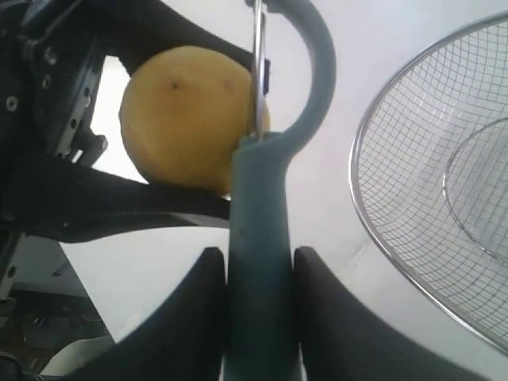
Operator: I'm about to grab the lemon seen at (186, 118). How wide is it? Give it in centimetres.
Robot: Approx. 4.3 centimetres.
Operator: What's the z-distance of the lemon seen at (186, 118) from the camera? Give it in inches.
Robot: Approx. 4.8 inches.
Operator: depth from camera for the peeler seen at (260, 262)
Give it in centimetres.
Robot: Approx. 10.1 centimetres.
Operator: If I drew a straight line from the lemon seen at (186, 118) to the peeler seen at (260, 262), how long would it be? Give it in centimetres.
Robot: Approx. 5.1 centimetres.
